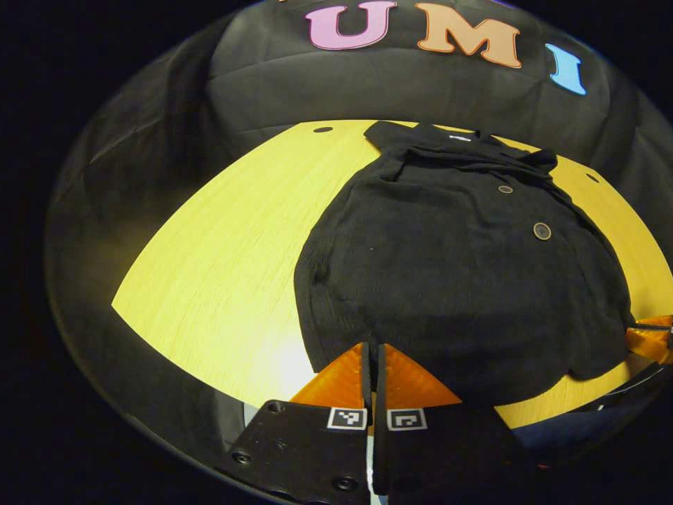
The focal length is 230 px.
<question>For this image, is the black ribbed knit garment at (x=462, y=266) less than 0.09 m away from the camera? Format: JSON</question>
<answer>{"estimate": false}</answer>
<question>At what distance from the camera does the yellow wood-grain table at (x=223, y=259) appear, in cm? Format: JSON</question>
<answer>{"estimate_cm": 21}</answer>
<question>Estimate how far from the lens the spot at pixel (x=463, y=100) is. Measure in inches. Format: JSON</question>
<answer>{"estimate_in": 17}</answer>
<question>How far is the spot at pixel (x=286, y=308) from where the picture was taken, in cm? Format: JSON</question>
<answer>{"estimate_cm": 16}</answer>
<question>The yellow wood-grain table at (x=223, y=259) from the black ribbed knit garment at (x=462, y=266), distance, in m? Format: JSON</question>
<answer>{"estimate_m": 0.23}</answer>
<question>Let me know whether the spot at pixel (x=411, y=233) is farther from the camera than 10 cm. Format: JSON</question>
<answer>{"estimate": true}</answer>
